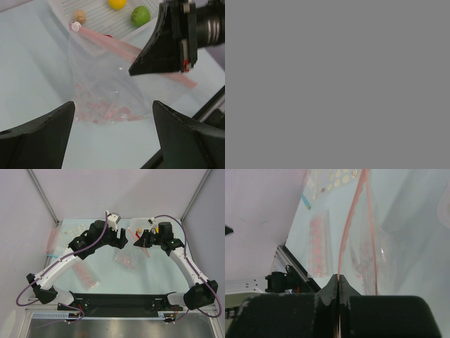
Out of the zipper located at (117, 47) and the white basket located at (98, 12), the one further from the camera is the white basket.
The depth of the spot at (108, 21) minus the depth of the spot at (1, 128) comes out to 162mm.
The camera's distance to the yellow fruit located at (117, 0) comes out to 562mm.
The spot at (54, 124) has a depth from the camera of 101mm.
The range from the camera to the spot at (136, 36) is 582mm.
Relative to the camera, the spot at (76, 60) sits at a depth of 507mm.
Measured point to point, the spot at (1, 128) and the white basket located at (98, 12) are 508mm apart.
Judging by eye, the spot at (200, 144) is 67mm from the camera.
